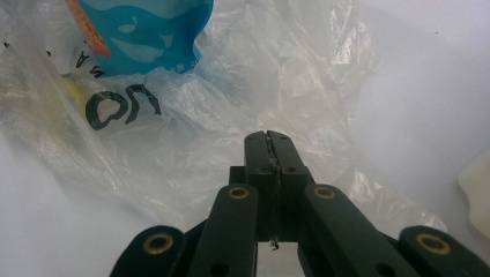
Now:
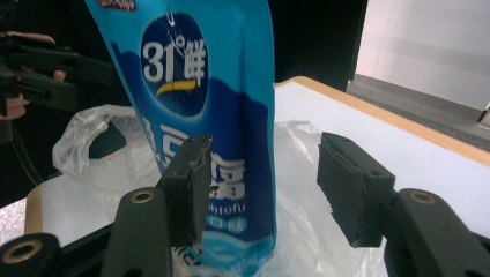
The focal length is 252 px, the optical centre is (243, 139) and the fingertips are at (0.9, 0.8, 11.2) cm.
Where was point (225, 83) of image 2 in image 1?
out of view
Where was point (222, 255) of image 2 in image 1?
[140, 46]
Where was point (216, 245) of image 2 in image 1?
[122, 18]
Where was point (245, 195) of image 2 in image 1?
out of view
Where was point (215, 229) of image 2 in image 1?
out of view
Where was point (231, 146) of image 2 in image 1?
out of view
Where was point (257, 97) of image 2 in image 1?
out of view
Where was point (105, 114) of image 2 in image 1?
out of view
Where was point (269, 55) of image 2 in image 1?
out of view
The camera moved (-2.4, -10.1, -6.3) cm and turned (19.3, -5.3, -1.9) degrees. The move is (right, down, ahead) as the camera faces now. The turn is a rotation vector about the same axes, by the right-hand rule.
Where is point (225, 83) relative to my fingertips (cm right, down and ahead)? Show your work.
Same point in image 1: out of view, so can't triangulate
Depth by eye ≈ 13.4 cm
Right of the camera = (x - centre x) × depth / focal length = (225 - 243) × 13.4 / 252 = -1.0 cm
Down from the camera = (y - centre y) × depth / focal length = (83 - 139) × 13.4 / 252 = -3.0 cm
From the fingertips = (right, down, depth) - fingertips = (-1.0, -3.0, 13.4) - (0.9, 0.8, 11.2) = (-1.9, -3.8, 2.2) cm
Between the fingers? no
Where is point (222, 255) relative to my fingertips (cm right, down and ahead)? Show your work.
Same point in image 1: (140, 46)
Lens distortion: small
Corrected for the turn = (140, 46) rotated by (-19.3, 5.3, 1.9) degrees = (173, 134)
Shift in y = 134 - 255 = -121 px
Pixels from centre = 134 - 139 = -5 px
Depth = (focal length × move down - pixels from centre × move ahead) / shift = (252 × (-10.1) - (-5) × (-6.3)) / (-121) = (-2545.2 - 31.5) / (-121) = -2576.7 / (-121) = 21.3 cm
Right of the camera = (x - centre x) × depth / focal length = (222 - 243) × 21.3 / 252 = -1.8 cm
Down from the camera = (y - centre y) × depth / focal length = (255 - 139) × 21.3 / 252 = 9.8 cm
From the fingertips = (right, down, depth) - fingertips = (-1.8, 9.8, 21.3) - (0.9, 0.8, 11.2) = (-2.7, 9.0, 10.1) cm
Between the fingers? no
